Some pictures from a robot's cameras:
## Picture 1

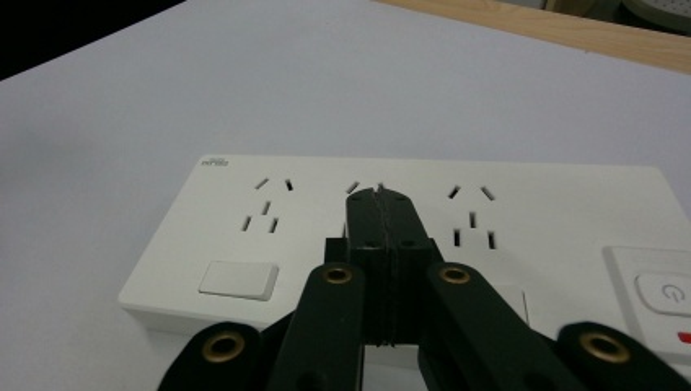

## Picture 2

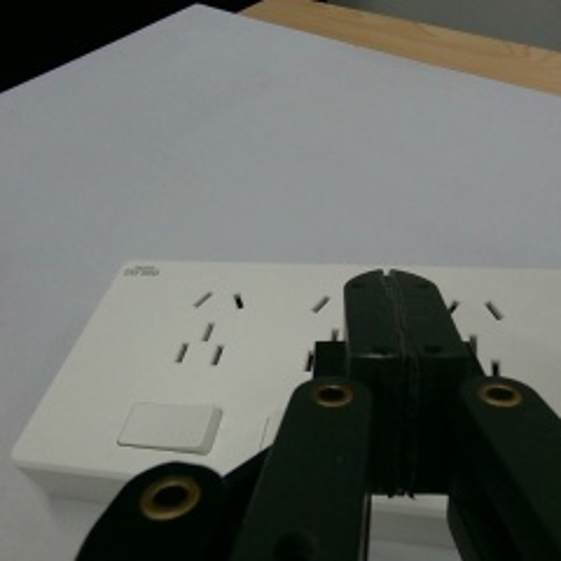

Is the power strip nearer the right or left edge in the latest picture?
Left
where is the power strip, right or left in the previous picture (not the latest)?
Right
